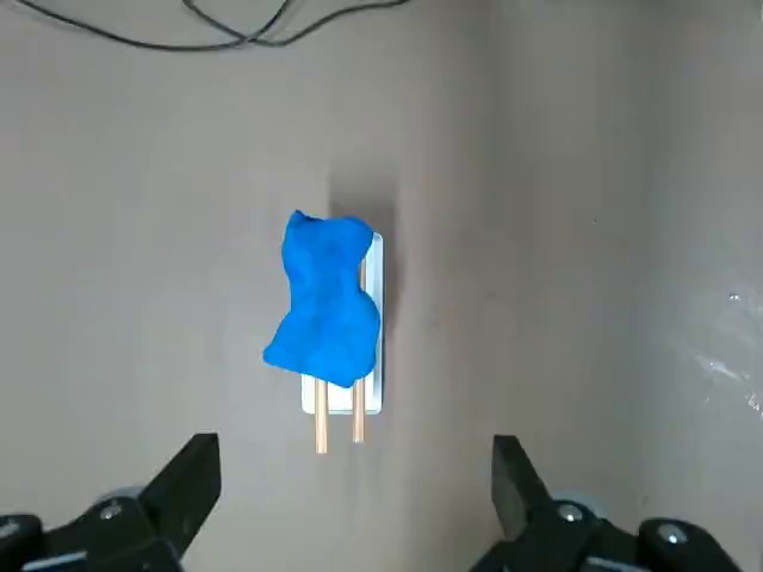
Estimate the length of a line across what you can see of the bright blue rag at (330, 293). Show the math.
True size ≈ 15.6 cm
Endpoints: (316, 377), (344, 218)
Size in pixels = √((344 - 316)² + (377 - 218)²) = 161 px
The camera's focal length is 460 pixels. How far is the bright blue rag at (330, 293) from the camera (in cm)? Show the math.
Depth = focal length · true size / size in pixels = 460 · 15.6 / 161 = 44.6 cm
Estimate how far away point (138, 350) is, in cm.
60.6
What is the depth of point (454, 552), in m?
0.635
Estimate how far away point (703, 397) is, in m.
0.625
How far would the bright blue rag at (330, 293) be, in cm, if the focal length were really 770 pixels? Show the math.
Depth = focal length · true size / size in pixels = 770 · 15.6 / 161 = 74.6 cm
